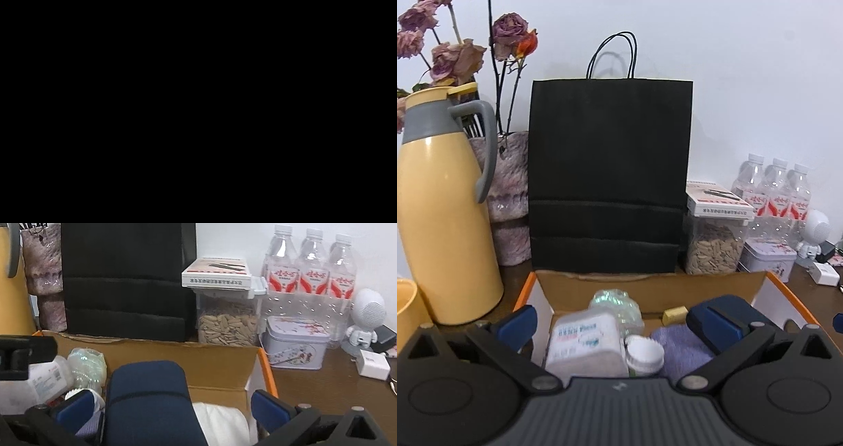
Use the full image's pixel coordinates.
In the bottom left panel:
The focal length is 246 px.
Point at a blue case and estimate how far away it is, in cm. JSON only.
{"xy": [152, 407], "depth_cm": 16.9}
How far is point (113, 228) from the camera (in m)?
0.39
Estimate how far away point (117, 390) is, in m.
0.20
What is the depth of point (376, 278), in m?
0.38
